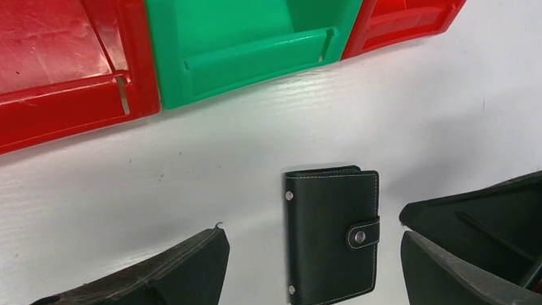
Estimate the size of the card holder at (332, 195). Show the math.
Physical size: about 10.5 cm
Opposite edges: (331, 168), (336, 301)
Size in pixels = sqrt((336 - 331)^2 + (301 - 168)^2) = 133 px
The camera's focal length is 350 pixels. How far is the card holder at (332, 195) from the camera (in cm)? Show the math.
Depth = focal length * physical size / size in pixels = 350 * 10.5 / 133 = 27.6 cm
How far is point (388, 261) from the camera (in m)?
0.331
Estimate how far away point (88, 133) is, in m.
0.185
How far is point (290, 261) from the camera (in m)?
0.262
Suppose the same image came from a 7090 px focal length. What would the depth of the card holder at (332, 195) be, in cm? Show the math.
Depth = focal length * physical size / size in pixels = 7090 * 10.5 / 133 = 559.7 cm
